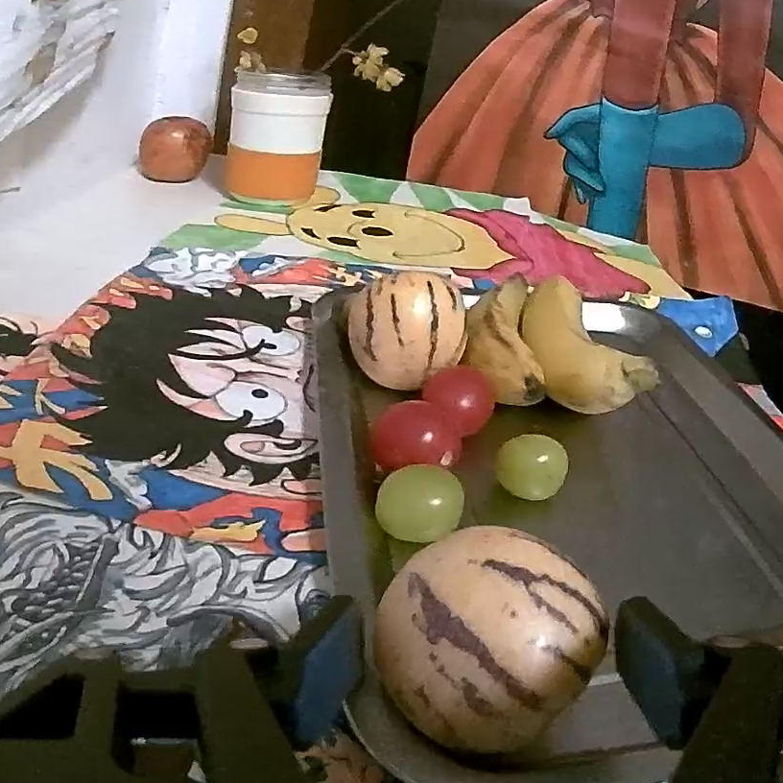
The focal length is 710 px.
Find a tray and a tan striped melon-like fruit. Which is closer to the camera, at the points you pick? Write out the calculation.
Tray: at (686, 503), depth ≈ 26.9 cm
Tan striped melon-like fruit: at (489, 628), depth ≈ 13.0 cm
Comparison: 13.0 < 26.9
Closer: tan striped melon-like fruit
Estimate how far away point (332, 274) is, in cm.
40.4
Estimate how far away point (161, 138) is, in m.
0.518
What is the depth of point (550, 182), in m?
0.837
